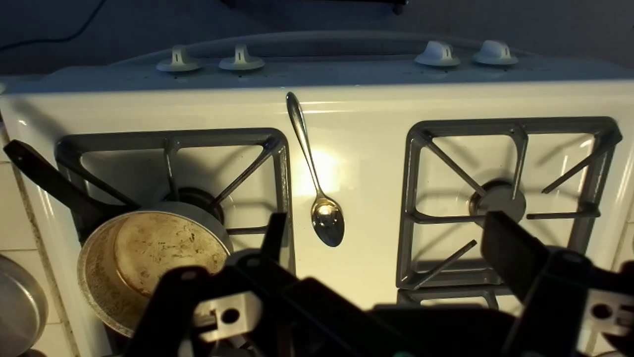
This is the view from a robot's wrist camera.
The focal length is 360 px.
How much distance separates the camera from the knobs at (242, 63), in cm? 43.7cm
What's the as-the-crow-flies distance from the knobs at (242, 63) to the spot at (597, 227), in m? 0.498m
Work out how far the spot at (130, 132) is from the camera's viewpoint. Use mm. 414mm
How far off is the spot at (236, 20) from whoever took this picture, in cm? 103.7cm
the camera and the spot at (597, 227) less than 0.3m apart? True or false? False
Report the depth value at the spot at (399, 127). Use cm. 42.2cm
